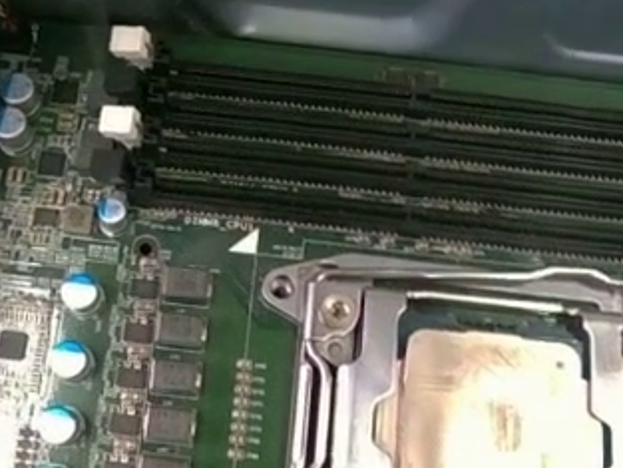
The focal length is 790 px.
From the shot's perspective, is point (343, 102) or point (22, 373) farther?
point (343, 102)

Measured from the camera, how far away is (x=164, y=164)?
0.183 m

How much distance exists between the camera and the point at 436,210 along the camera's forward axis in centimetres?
18.9

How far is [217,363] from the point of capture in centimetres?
17.5

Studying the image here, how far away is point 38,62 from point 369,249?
0.093 m

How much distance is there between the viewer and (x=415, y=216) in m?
0.187

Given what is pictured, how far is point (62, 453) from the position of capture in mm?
165

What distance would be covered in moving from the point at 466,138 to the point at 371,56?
0.031 metres

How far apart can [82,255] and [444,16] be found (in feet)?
0.333

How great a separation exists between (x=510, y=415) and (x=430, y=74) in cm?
8.4

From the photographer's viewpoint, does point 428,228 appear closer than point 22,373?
No

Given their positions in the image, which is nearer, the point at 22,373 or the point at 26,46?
the point at 22,373

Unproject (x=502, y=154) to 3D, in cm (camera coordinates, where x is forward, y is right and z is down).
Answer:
(19.5, 4.5, -1.9)

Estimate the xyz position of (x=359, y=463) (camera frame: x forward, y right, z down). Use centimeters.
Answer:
(16.8, 1.0, 4.8)

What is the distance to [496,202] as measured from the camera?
0.193 metres

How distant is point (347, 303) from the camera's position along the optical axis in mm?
176

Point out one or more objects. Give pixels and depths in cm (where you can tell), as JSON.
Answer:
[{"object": "cpu cover", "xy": [373, 409], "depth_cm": 17.1}, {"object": "thin wire lever", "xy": [524, 275]}]

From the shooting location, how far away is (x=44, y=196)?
180mm
